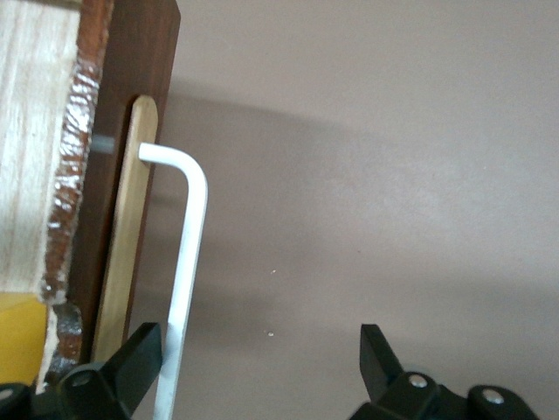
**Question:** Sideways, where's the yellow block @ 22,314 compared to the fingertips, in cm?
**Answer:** Approximately 11.7 cm to the left.

